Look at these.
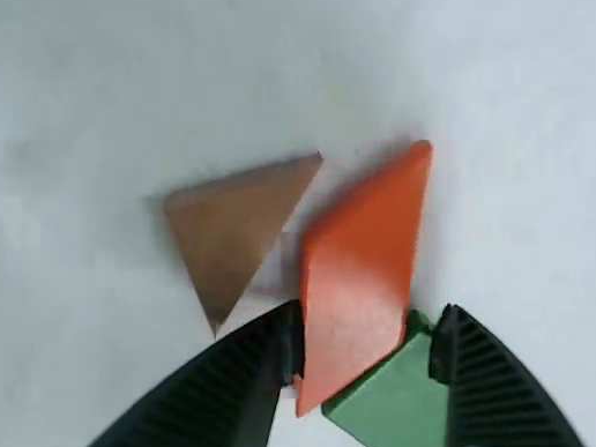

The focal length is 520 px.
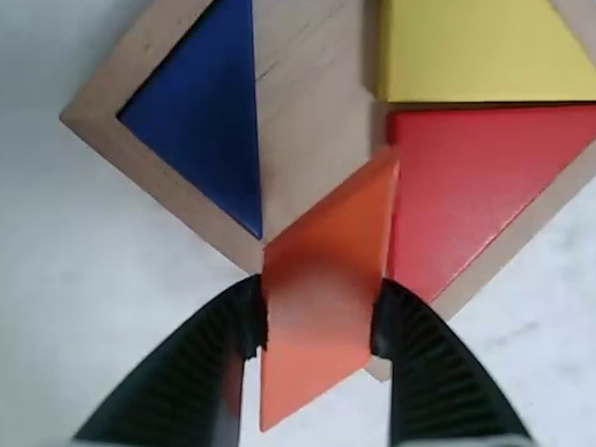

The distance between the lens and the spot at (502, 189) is one hundred fifty-three millimetres.
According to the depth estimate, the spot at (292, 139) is one hundred fifty-two millimetres from the camera.
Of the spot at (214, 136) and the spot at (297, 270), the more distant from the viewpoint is the spot at (214, 136).
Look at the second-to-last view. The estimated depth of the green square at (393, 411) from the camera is one hundred twenty-seven millimetres.
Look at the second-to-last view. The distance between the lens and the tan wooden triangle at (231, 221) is one hundred twelve millimetres.
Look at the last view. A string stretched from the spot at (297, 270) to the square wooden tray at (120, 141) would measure sixty-four millimetres.
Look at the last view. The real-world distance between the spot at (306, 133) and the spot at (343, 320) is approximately fifty-seven millimetres.
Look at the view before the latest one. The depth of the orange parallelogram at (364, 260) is one hundred eleven millimetres.
